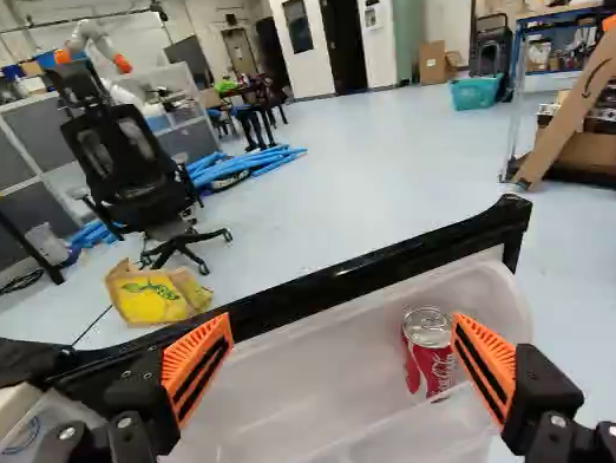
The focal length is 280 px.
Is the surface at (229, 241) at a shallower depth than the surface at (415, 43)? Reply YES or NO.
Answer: YES.
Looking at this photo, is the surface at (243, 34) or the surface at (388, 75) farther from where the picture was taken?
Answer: surface at (243, 34)
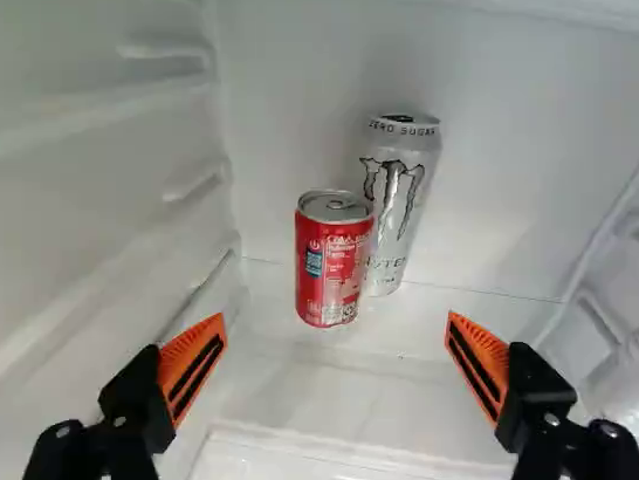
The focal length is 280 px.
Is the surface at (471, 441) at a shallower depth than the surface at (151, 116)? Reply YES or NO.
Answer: NO.
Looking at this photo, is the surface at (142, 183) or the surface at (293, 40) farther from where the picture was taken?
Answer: surface at (293, 40)
